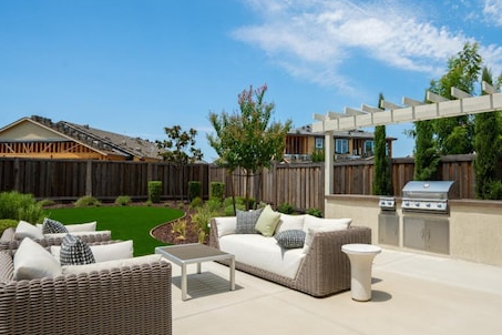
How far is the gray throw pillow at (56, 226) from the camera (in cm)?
444.1
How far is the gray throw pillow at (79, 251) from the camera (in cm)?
304.3
